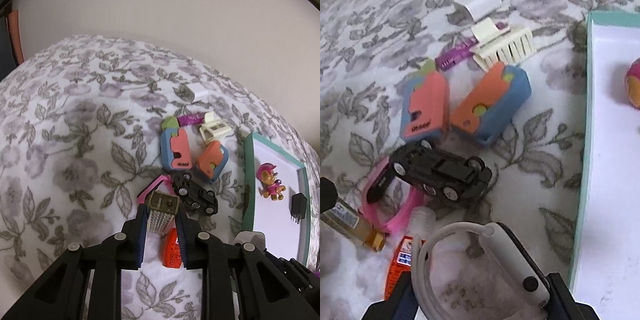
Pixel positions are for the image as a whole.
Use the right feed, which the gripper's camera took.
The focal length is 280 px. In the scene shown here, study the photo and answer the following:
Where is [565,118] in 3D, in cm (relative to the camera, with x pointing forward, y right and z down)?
(20.3, 6.4, -3.2)

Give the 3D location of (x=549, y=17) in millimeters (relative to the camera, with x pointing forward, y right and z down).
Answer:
(265, 72, -152)

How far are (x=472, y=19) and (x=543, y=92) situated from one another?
14.4 centimetres

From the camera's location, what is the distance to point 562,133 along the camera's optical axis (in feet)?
0.65

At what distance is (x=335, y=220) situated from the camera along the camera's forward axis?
0.16 metres

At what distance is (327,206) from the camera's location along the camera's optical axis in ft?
0.46

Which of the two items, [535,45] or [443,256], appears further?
[535,45]

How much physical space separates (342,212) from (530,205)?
123 mm

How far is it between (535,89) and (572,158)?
71 millimetres

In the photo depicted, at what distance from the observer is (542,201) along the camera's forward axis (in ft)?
0.59

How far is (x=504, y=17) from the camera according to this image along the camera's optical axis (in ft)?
0.95

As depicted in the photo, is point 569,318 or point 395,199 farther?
point 395,199

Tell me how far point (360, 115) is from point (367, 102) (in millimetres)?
17

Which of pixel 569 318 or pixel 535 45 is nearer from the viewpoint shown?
pixel 569 318

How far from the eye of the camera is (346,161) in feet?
0.87

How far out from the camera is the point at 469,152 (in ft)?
0.71

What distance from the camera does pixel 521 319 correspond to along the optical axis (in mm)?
97

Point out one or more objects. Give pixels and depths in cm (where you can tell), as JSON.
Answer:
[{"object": "pink band", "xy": [390, 206]}, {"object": "white adapter", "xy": [477, 4], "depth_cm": 28.4}, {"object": "cream comb clip", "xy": [502, 45], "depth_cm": 22.2}, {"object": "white smartwatch", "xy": [487, 284], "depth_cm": 16.5}, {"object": "black toy car", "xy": [441, 171], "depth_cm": 18.3}]
